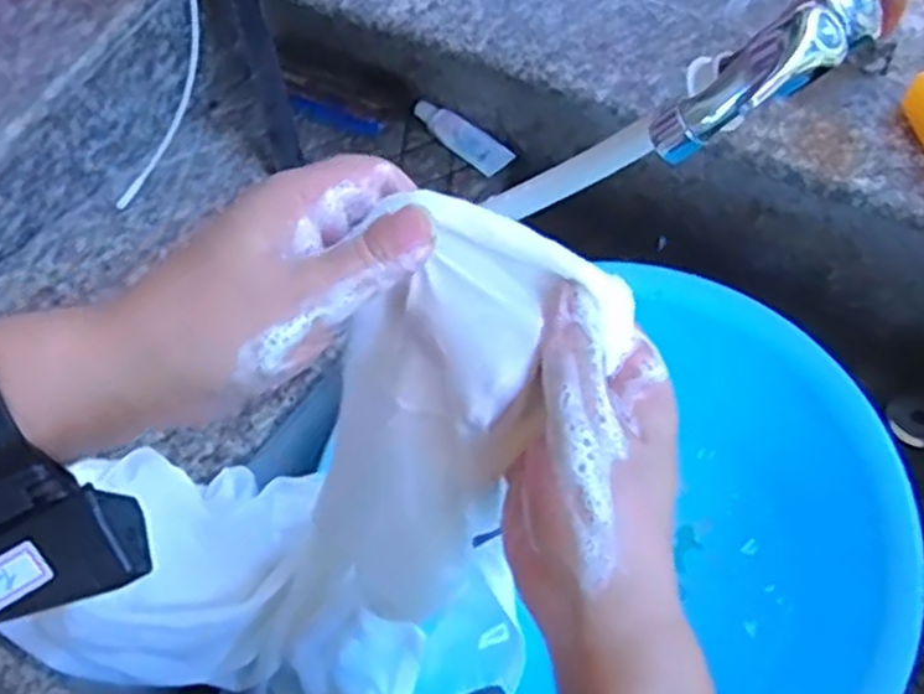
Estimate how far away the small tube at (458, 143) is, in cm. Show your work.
Edges: (416, 103), (504, 167)
True span ≈ 9.1 cm
Span in the image = √((504 - 416)² + (167 - 103)²) = 109 px
Focal length ≈ 880 px
Depth = focal length · true span / span in the image = 880 · 9.1 / 109 = 73.5 cm
